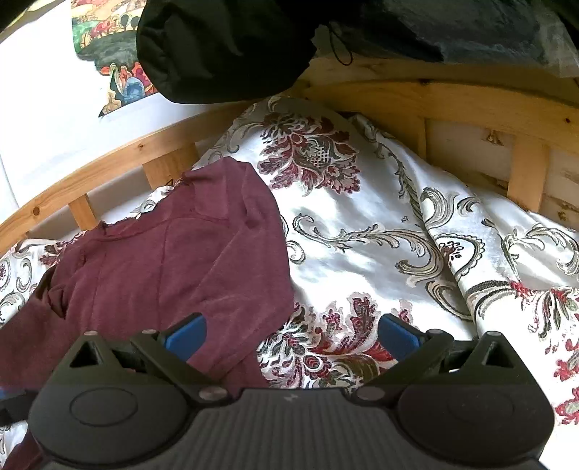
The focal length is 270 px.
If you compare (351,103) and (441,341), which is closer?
(441,341)

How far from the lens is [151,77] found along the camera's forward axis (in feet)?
0.891

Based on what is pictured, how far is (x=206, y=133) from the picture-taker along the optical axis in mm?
498

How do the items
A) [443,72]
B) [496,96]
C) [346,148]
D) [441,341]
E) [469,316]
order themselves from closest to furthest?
[441,341]
[469,316]
[496,96]
[443,72]
[346,148]

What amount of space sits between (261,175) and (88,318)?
0.315 meters

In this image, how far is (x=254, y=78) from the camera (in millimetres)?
284

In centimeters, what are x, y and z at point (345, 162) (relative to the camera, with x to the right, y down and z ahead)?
(7.2, -12.2, 35.2)

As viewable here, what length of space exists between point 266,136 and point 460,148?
283 millimetres

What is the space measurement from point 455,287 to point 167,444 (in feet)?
0.699

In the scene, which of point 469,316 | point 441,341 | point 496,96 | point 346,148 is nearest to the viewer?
point 441,341

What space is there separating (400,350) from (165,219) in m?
0.377

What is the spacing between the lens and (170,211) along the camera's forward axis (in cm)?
39.1

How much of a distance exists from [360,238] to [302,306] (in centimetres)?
10.2

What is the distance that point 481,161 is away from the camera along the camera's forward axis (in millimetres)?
270

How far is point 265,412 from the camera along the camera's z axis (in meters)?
0.049

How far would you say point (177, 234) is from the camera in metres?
0.338

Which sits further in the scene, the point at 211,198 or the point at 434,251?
the point at 211,198

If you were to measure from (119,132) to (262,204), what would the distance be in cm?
43.1

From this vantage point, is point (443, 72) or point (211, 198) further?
point (211, 198)

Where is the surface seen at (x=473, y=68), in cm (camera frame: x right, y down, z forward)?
(20.2, -20.4, 19.5)

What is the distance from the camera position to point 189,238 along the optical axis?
1.089ft

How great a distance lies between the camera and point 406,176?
0.317 metres

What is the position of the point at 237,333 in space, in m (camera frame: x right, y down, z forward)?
(-0.052, 0.078, 0.243)
